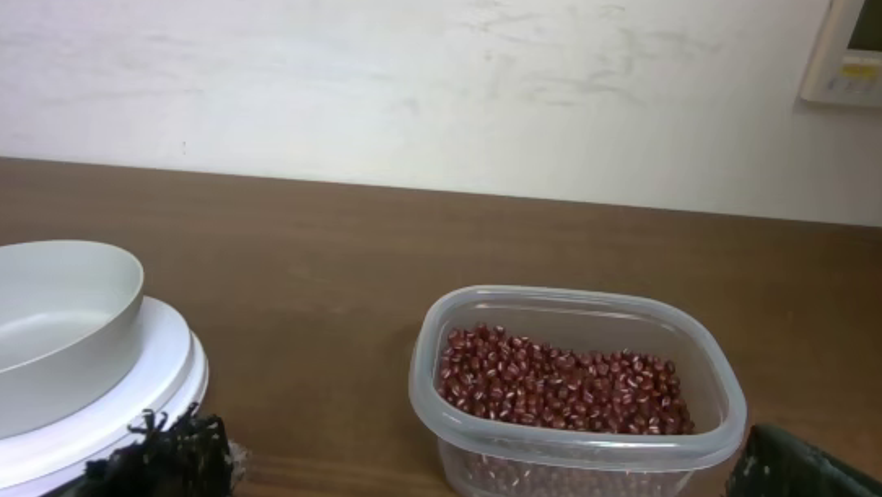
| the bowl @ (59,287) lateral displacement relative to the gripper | 0.252 meters left |
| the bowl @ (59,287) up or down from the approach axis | down |
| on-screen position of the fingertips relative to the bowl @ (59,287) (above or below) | below |
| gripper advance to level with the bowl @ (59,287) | 0.194 meters |
